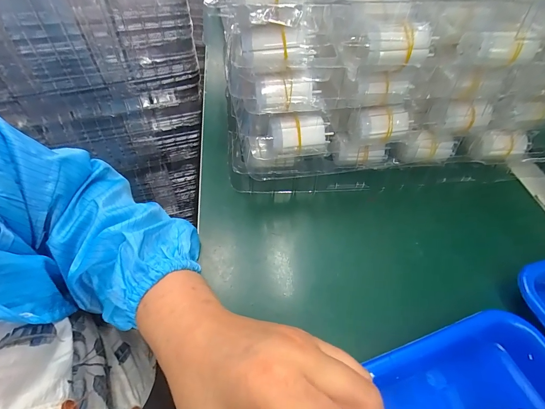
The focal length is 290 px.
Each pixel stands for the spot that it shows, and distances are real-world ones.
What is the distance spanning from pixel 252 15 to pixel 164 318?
226 millimetres

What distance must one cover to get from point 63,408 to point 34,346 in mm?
44

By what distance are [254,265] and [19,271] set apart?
25.2 centimetres

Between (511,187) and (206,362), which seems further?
(511,187)

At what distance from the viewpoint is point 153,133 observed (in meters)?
0.610

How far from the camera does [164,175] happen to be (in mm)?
712

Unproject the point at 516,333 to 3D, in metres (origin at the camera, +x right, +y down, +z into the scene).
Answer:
(0.194, 0.103, 0.233)

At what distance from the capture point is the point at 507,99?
0.313 m

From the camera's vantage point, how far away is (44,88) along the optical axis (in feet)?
1.577

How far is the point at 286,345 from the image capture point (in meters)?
0.160

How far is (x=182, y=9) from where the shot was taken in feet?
1.515

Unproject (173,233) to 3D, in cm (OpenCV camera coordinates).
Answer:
(-8.9, 2.6, 26.4)

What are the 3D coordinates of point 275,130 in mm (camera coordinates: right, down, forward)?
(3, -75, 296)

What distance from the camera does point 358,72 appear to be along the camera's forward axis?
0.267 metres

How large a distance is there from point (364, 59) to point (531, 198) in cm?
27.8

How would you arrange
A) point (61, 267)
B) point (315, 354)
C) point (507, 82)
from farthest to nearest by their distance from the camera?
point (507, 82)
point (61, 267)
point (315, 354)

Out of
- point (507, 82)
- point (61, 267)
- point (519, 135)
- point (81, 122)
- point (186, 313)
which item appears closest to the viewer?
point (186, 313)

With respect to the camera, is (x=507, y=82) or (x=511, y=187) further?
(x=511, y=187)

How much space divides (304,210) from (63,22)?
0.442 meters

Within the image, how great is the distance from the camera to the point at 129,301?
0.212 meters

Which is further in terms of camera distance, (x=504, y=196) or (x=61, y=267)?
(x=504, y=196)

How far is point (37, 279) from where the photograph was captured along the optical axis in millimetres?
208

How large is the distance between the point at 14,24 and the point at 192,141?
330 mm
